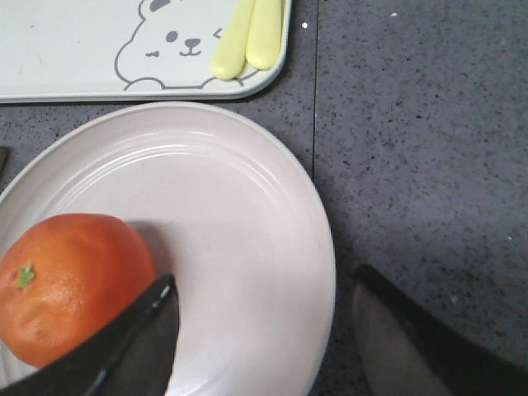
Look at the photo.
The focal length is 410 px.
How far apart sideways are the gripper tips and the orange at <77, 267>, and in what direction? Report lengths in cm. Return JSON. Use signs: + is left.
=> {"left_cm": 8}
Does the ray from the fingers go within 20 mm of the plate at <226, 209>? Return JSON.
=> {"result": false}
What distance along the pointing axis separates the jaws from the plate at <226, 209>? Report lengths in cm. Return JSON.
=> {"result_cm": 11}
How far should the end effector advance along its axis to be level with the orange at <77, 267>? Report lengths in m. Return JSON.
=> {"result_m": 0.05}
